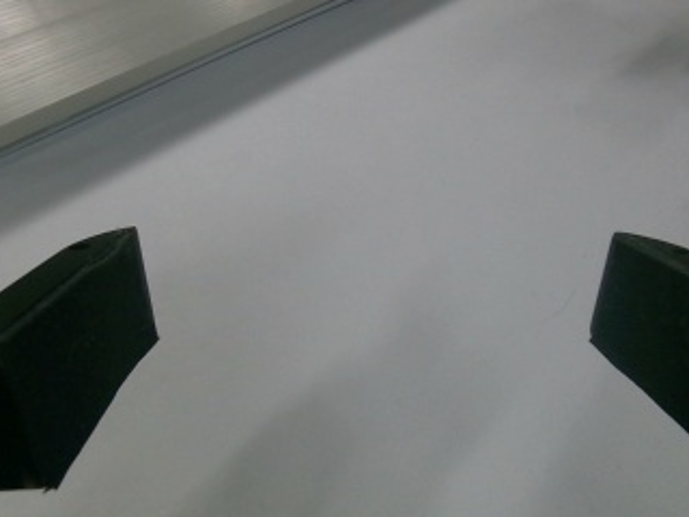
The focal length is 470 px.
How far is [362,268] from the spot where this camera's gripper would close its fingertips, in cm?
7.2

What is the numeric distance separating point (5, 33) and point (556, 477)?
1.065ft

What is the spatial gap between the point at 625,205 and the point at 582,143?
0.04 metres

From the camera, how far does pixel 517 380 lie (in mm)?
159

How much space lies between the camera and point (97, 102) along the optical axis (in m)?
0.23

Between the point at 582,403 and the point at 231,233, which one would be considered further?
the point at 231,233

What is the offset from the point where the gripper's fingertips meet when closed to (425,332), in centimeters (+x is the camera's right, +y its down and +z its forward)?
(2.0, 2.5, 5.7)

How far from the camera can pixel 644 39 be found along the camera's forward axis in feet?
1.01

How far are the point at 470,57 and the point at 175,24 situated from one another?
6.82 inches

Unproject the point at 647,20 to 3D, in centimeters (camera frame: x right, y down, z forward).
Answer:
(21.0, -16.5, 32.4)

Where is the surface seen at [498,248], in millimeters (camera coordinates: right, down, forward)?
(64, -4, 194)

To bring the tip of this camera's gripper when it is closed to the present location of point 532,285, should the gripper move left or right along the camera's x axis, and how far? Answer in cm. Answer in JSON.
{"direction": "right", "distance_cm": 6.5}

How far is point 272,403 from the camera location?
149 millimetres

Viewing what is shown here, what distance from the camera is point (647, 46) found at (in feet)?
0.99

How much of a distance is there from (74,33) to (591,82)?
29.3 centimetres

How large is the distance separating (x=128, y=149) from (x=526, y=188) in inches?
7.33

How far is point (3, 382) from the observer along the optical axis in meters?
0.06

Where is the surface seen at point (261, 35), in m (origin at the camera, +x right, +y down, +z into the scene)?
(-0.049, -0.133, 0.277)

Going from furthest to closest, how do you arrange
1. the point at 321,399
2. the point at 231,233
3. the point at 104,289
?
the point at 231,233 → the point at 321,399 → the point at 104,289

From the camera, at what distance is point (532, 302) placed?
179 mm

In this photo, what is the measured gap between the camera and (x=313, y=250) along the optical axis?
187mm

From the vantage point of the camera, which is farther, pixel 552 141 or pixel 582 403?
pixel 552 141

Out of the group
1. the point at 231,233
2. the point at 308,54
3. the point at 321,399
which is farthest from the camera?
the point at 308,54

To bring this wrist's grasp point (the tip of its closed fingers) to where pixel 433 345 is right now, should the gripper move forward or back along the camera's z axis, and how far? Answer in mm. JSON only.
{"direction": "forward", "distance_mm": 54}

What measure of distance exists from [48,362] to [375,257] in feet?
0.44

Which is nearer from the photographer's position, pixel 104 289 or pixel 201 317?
pixel 104 289

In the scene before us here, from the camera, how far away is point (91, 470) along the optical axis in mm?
133
